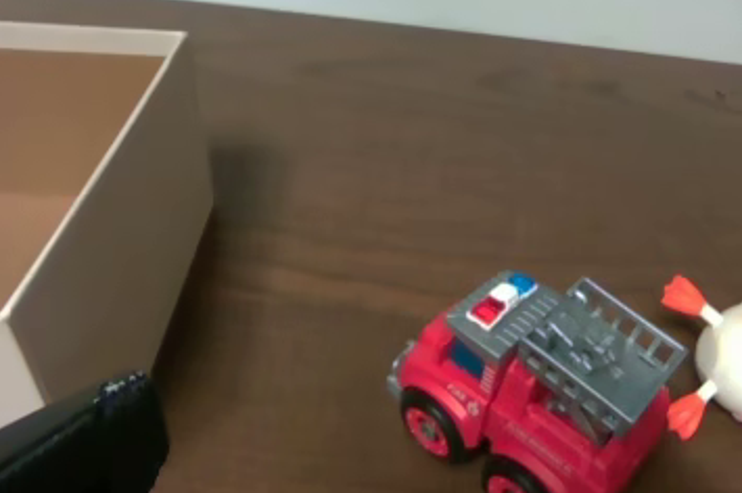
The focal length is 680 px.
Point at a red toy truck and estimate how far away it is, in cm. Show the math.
Location: (529, 377)
Edges: (439, 318), (637, 466)
Apparent size = sqrt((637 - 439)^2 + (466 - 318)^2) = 247 px
Actual size: about 8.3 cm
Distance from the camera = focal length * actual size / apparent size = 680 * 8.3 / 247 = 22.9 cm
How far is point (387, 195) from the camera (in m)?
0.399
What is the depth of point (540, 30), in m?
0.591
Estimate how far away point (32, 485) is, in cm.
7.0
